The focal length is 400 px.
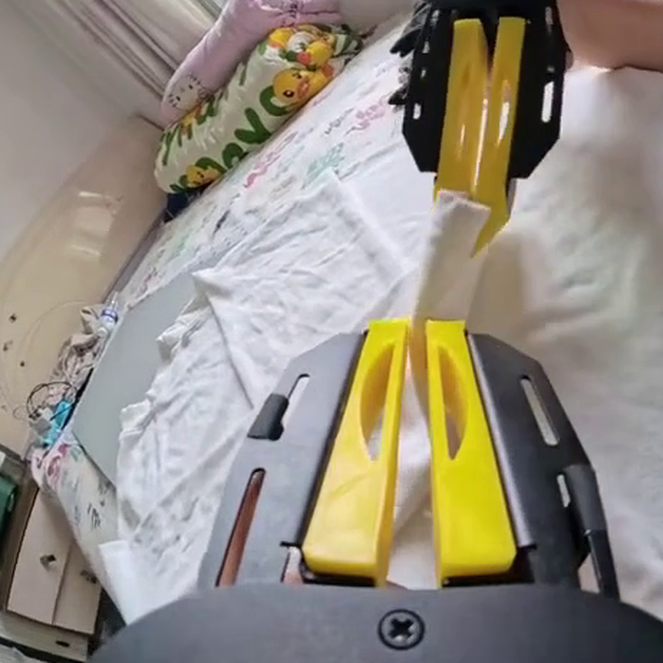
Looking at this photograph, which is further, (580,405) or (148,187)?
(148,187)

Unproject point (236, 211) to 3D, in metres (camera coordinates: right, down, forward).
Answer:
(-0.316, -0.379, 1.267)

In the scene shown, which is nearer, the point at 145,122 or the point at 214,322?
the point at 214,322

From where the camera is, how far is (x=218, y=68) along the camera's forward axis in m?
1.901

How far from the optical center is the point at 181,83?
2.079 meters

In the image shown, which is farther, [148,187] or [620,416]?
[148,187]

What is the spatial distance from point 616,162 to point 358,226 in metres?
0.342

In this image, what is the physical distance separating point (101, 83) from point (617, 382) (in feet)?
12.626

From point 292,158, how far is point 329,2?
150.3 cm

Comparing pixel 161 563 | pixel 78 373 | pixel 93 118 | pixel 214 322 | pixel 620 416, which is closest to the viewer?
pixel 620 416

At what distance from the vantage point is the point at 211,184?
2.261 meters

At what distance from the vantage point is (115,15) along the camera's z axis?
214.3 cm

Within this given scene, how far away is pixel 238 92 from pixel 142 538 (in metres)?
1.950

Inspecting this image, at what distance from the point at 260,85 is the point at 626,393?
199.1cm

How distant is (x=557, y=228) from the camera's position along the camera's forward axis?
30.2 cm

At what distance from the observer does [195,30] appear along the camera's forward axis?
220.3 cm

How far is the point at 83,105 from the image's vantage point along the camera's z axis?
8.637 ft

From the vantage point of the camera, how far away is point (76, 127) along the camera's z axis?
2.602 meters

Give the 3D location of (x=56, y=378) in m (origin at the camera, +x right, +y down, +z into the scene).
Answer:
(-1.543, 0.266, 2.004)

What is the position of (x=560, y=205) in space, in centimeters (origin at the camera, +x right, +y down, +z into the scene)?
(20.3, -11.4, 31.2)

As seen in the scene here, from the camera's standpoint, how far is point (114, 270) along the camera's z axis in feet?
8.892

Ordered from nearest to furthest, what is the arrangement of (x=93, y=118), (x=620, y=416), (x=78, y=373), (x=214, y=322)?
(x=620, y=416)
(x=214, y=322)
(x=78, y=373)
(x=93, y=118)

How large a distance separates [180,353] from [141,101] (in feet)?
9.843
